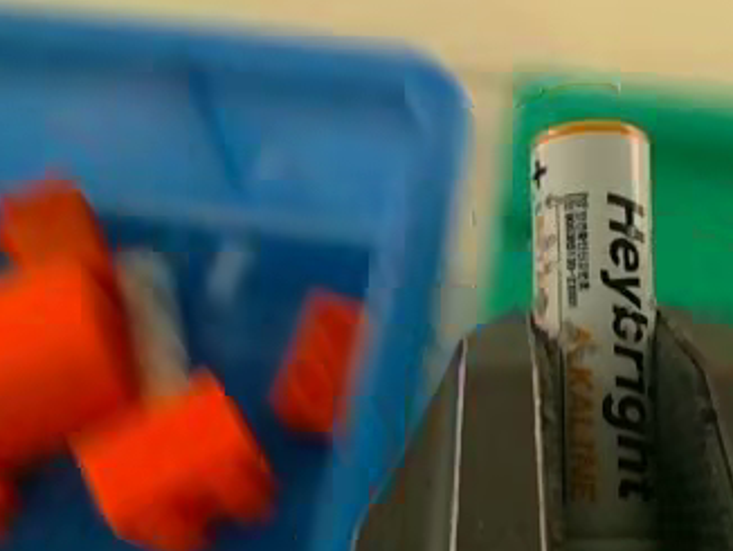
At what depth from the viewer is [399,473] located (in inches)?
2.69

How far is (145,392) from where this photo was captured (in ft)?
0.67

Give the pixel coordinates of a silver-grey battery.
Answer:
(590,338)

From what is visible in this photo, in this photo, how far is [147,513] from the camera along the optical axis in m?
0.18

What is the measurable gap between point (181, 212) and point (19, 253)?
39mm

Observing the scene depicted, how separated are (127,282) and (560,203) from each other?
0.475 ft

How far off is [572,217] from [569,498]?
0.03 m

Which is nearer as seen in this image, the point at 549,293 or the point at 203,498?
the point at 549,293

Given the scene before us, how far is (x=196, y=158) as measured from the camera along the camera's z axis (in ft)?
0.67

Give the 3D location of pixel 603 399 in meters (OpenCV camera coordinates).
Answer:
(0.024, 0.012, 0.086)

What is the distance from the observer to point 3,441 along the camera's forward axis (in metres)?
0.20

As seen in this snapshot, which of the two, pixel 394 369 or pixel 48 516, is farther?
pixel 48 516

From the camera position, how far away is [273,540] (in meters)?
0.19

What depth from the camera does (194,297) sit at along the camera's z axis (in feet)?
0.71

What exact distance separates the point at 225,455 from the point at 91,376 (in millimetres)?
39

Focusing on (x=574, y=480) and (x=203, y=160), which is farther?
(x=203, y=160)

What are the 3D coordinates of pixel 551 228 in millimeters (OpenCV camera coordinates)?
(20, -5, 96)

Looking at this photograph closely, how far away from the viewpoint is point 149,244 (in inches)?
8.87
